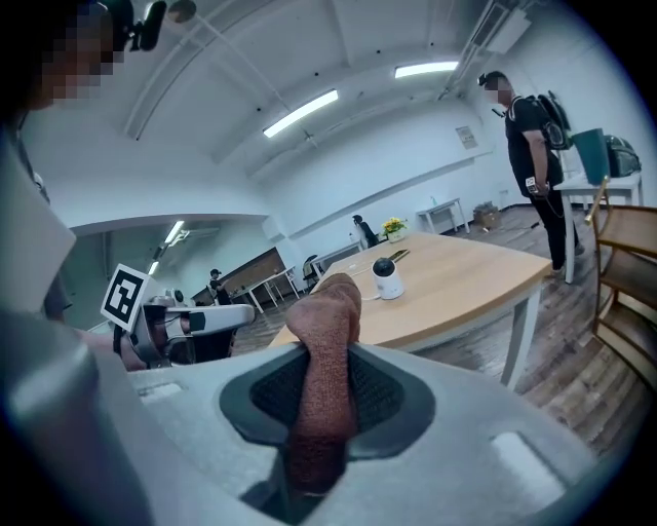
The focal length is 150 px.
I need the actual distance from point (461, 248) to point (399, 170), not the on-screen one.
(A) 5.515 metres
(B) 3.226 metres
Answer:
B
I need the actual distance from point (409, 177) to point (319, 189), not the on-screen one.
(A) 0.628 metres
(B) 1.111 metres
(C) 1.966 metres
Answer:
C
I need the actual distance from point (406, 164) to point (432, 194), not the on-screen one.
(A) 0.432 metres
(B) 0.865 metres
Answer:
B
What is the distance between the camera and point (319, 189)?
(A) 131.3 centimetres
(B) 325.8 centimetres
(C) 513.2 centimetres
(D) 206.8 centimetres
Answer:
B
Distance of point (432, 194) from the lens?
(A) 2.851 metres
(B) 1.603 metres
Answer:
A
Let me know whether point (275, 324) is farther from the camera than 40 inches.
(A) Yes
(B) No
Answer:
A
